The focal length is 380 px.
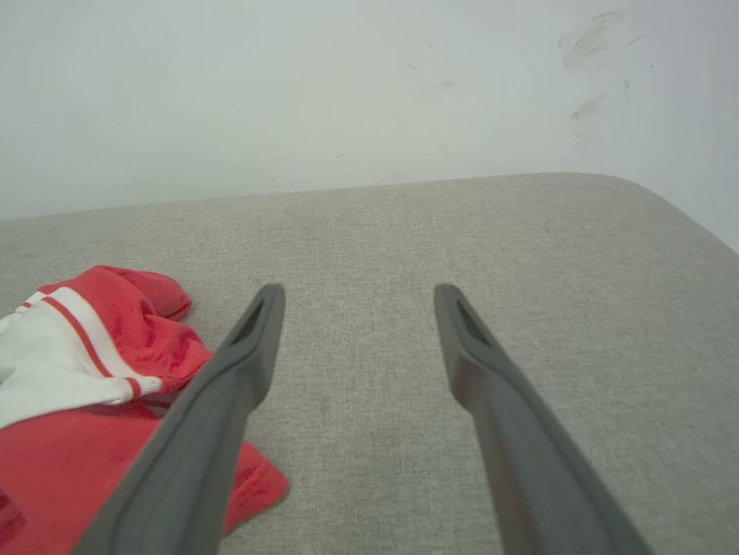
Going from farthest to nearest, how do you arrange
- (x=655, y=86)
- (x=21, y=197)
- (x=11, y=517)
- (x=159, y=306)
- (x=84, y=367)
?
(x=21, y=197), (x=655, y=86), (x=159, y=306), (x=84, y=367), (x=11, y=517)

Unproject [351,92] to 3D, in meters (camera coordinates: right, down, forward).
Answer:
(-0.026, -0.260, 0.519)

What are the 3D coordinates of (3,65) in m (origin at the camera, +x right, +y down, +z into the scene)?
(-0.503, -0.292, 0.466)

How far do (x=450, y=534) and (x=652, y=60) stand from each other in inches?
25.35

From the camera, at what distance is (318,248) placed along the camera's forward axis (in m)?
0.320

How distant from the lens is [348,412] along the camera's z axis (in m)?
0.204

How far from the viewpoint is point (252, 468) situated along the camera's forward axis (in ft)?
0.553

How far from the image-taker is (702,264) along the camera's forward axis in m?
0.297

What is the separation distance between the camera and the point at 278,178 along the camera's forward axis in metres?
0.591

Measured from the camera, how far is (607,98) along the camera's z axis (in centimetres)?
53.8

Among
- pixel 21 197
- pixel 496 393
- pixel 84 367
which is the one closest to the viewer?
pixel 496 393

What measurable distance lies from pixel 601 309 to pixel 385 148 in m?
0.404

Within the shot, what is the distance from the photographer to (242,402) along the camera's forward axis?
75mm

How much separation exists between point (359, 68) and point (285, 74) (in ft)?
0.334

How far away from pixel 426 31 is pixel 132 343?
49.8 cm

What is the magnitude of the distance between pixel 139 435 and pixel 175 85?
0.512 m

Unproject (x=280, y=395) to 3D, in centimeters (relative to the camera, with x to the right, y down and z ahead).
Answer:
(-5.1, 6.7, 21.2)

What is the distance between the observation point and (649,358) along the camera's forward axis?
0.227 m

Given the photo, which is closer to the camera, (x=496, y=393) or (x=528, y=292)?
(x=496, y=393)

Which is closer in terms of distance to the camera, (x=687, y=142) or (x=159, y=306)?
(x=159, y=306)

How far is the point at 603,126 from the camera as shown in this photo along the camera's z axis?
1.849 ft

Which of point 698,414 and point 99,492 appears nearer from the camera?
point 99,492

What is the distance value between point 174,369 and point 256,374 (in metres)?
0.130
